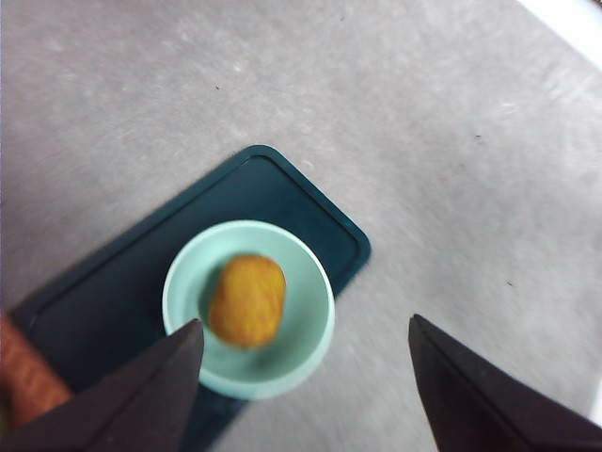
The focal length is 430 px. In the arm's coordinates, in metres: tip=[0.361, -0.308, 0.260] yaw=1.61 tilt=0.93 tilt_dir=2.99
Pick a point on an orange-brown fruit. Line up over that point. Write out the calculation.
Orange-brown fruit: pixel (245, 299)
Spot straight below the gripper: (231, 427)
Error right in the picture ≈ -0.003 m
Error up in the picture ≈ 0.077 m
Picture right, in the arm's axes = (cos(yaw), sin(yaw)) = (cos(1.61), sin(1.61)) = (-0.039, 0.999)
Picture up, in the arm's axes = (-sin(yaw), cos(yaw)) = (-0.999, -0.039)
Move = error right * picture right + error up * picture up = -0.003 * (-0.039, 0.999) + 0.077 * (-0.999, -0.039) = (-0.077, -0.006) m
New position = tip + move = (0.361, -0.308) + (-0.077, -0.006) = (0.284, -0.314) m
Distance to move = sqrt((-0.077)^2 + (-0.006)^2) = 0.077 m
Lined up before the move (within 0.02 m)? 0.077 >= 0.02, so no
